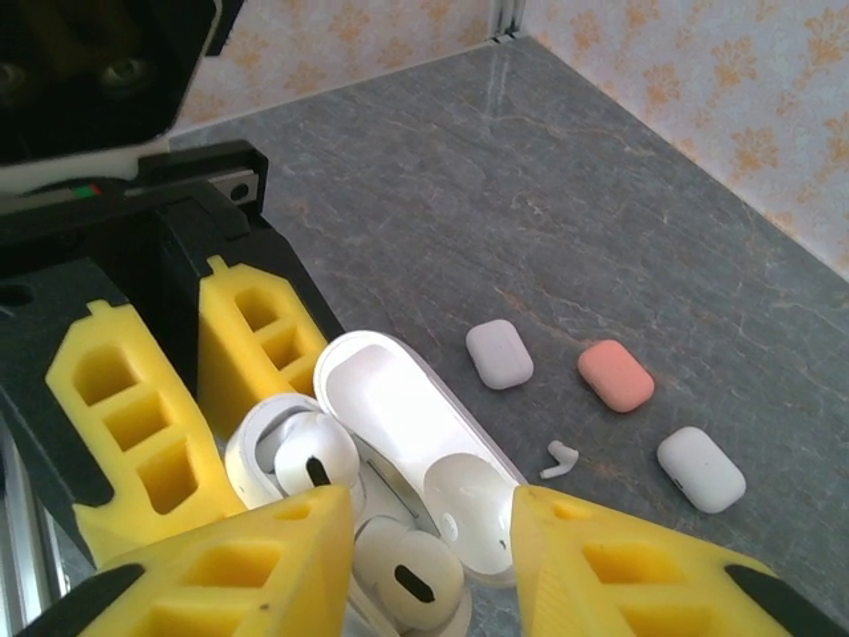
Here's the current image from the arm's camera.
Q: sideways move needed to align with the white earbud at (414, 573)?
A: 0.3 centimetres left to line up with the white earbud at (414, 573).
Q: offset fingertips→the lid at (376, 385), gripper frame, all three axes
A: The fingertips need to go 1.1 centimetres left, 1.5 centimetres up and 1.8 centimetres forward.
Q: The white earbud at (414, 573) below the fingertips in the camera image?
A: Yes.
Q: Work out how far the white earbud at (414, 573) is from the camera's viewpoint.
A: Roughly 9.2 centimetres from the viewpoint.
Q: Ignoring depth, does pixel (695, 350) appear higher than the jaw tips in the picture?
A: Yes.
